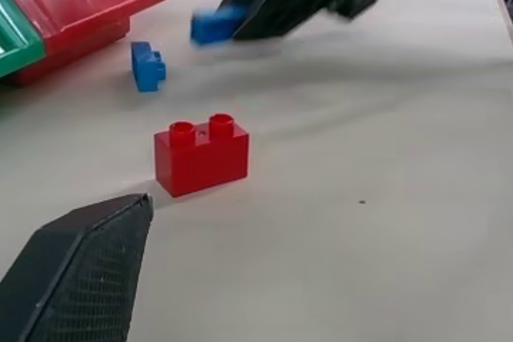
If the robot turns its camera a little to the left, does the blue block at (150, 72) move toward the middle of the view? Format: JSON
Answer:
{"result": "yes"}
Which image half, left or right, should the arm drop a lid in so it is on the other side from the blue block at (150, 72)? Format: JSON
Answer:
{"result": "right"}
